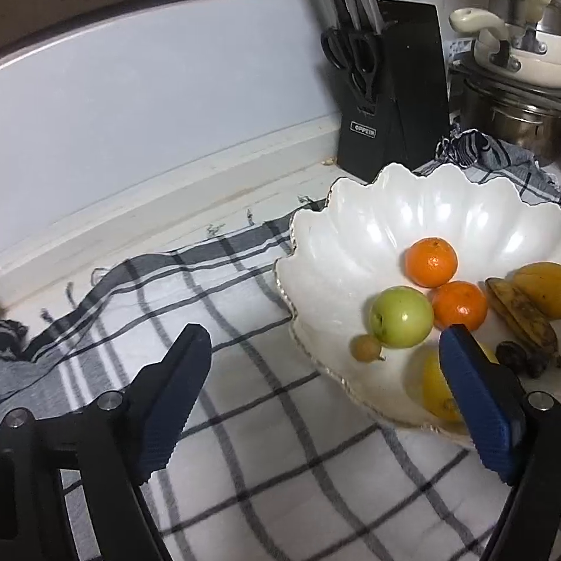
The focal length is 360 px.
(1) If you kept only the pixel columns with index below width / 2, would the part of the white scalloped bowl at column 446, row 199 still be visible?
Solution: No
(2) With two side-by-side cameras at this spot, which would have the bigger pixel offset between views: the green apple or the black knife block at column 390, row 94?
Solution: The green apple
